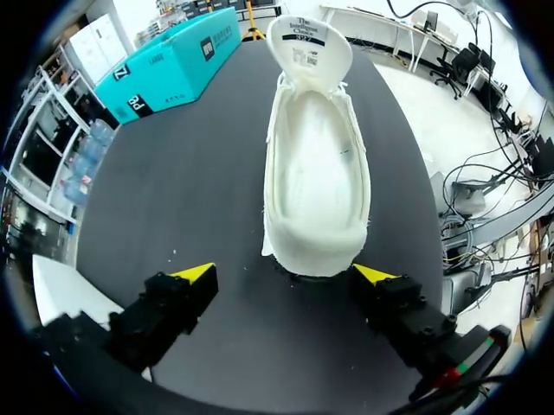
Q1. checking depth order, pixel (x=220, y=112) or pixel (x=222, y=294) nearer the camera?
A1. pixel (x=222, y=294)

Q2. checking depth order, pixel (x=273, y=139) or pixel (x=150, y=158) nearer the camera?
A2. pixel (x=273, y=139)

Q3. checking depth order, pixel (x=209, y=325) or pixel (x=406, y=71) nearer the camera?
A3. pixel (x=209, y=325)

Q4. Estimate the true distance between pixel (x=375, y=235) and pixel (x=150, y=158).
A4. approximately 370 mm

Q5. Is pixel (x=375, y=235) in excess of 100 mm from the lens? True or false?
A5. true

